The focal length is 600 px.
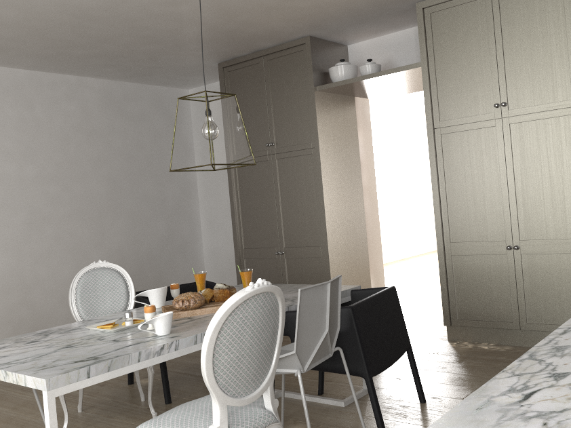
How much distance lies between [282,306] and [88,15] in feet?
9.08

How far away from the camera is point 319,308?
2335 millimetres

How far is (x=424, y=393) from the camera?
10.3ft

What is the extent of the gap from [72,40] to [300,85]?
174 centimetres

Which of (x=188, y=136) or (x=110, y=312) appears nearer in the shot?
(x=110, y=312)

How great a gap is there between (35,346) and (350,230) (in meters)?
3.05

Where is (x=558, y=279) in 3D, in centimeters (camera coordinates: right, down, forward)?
(169, 41, 367)

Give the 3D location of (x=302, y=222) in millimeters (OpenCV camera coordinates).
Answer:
(144, 72, 4954)

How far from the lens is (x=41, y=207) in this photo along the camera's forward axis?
5.17m

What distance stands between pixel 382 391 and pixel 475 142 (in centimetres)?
176

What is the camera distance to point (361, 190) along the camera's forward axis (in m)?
5.19

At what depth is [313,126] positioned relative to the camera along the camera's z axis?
478cm

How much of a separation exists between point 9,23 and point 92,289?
1.86 m

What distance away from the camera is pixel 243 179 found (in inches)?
211

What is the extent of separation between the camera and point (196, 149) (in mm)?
6476

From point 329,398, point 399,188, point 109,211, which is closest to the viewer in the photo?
point 329,398

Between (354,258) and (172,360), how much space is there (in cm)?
168

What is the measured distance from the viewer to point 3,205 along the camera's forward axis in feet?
16.2

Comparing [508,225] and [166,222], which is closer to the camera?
[508,225]

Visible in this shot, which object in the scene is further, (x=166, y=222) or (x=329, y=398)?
(x=166, y=222)

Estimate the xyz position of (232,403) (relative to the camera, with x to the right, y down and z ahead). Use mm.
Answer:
(-163, 588, 1888)

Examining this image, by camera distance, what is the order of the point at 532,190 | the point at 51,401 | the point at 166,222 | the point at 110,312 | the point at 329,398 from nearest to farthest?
the point at 51,401, the point at 329,398, the point at 110,312, the point at 532,190, the point at 166,222

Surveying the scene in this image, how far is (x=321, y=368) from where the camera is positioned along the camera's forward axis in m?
2.68
